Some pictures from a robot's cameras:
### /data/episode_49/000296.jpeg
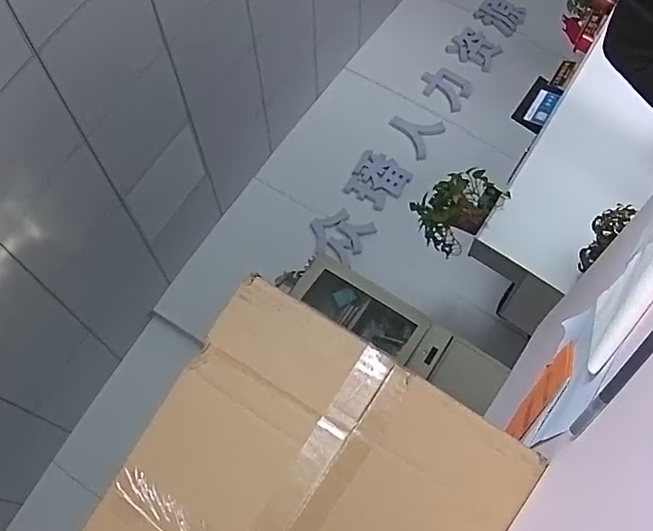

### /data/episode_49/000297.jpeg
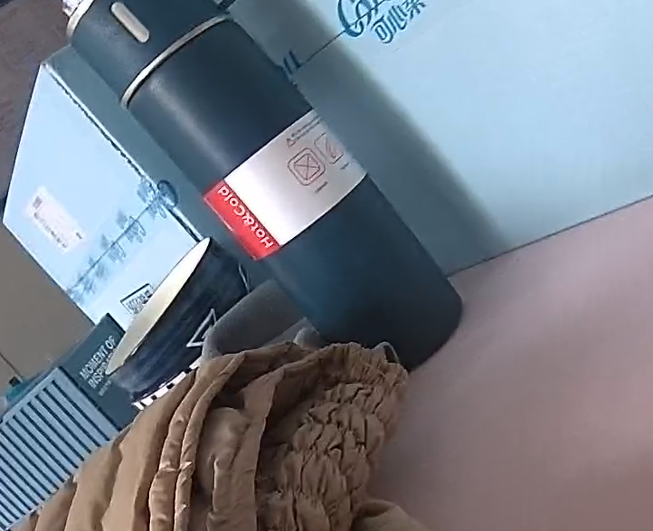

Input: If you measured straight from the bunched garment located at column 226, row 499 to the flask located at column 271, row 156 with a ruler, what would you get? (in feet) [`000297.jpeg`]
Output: 0.6
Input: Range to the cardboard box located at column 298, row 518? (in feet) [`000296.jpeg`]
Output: 1.6
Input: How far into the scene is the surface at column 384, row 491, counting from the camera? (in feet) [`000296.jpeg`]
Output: 1.6
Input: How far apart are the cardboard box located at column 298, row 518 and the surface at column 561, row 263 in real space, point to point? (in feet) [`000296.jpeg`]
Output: 8.8
